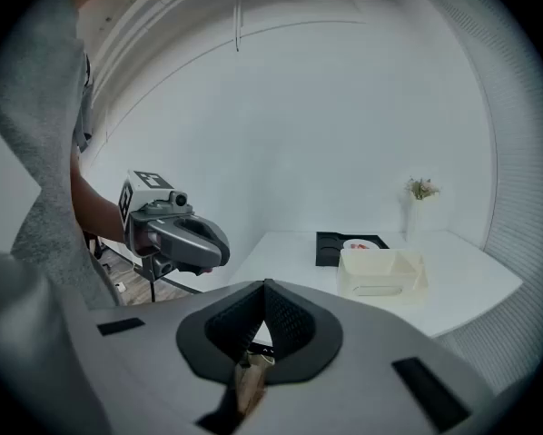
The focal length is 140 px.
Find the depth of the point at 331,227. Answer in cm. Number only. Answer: 72.6
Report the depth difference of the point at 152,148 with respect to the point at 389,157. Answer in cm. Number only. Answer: 34.7
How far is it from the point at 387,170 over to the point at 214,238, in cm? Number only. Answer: 84.4
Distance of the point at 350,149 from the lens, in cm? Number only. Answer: 60.1
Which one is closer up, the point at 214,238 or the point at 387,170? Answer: point at 214,238
